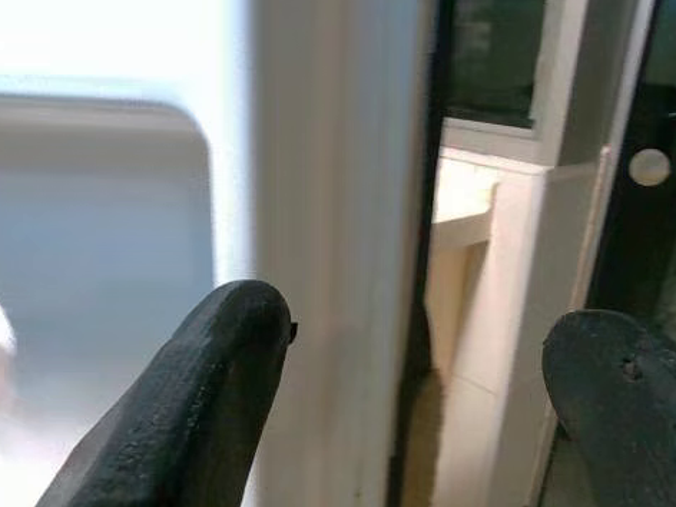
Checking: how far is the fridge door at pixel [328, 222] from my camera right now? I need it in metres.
I'd say 0.182 m.

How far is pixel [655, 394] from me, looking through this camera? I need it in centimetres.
6.7 cm from the camera.

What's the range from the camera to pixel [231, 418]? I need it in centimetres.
Depth: 7.3 cm.

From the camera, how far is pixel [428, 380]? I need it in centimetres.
25.6 cm or so.

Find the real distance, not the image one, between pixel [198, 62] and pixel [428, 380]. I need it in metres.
They're about 0.168 m apart.

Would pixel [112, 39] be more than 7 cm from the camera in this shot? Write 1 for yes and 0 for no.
1

